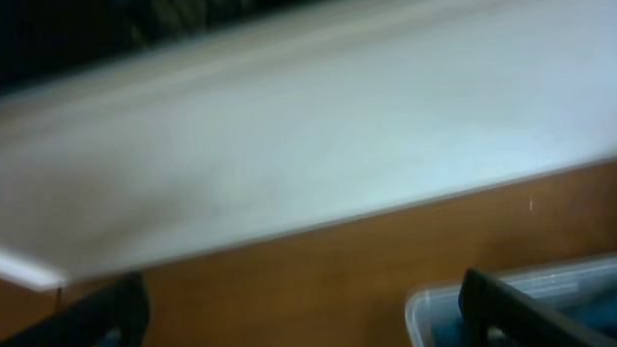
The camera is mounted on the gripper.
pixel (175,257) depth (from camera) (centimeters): 67
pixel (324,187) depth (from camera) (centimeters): 55
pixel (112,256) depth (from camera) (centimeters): 64
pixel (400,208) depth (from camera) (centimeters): 62
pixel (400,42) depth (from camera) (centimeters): 35
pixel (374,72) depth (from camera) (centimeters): 38
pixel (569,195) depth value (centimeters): 56
